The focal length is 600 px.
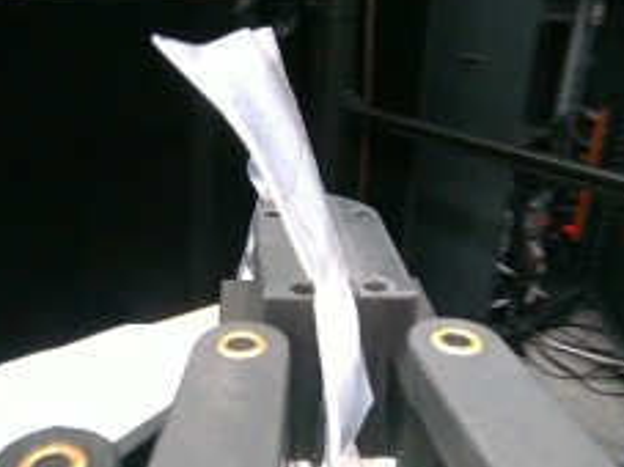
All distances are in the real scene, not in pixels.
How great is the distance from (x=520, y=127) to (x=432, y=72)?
0.27 meters

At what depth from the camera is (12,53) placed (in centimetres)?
108.1

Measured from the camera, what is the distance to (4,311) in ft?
4.13

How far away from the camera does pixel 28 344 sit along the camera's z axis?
1.32 metres

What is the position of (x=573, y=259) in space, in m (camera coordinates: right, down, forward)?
(0.841, 0.081, 2.022)

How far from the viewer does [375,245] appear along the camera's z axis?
9.6 cm

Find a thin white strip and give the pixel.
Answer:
(295, 204)

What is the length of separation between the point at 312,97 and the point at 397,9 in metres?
0.30

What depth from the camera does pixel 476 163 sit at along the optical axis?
1567mm

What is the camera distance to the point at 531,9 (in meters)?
1.37

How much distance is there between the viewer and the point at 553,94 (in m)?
1.92

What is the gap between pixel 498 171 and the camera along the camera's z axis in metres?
1.55

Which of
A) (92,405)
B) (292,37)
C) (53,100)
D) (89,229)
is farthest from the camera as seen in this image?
(292,37)

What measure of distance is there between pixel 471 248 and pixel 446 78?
45.7 cm

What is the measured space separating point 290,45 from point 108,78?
1.534 feet

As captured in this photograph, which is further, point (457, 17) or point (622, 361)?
point (622, 361)

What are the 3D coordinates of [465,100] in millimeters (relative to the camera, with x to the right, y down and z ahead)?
(387, -340, 1538)

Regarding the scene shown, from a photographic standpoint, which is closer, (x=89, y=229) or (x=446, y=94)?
(x=89, y=229)
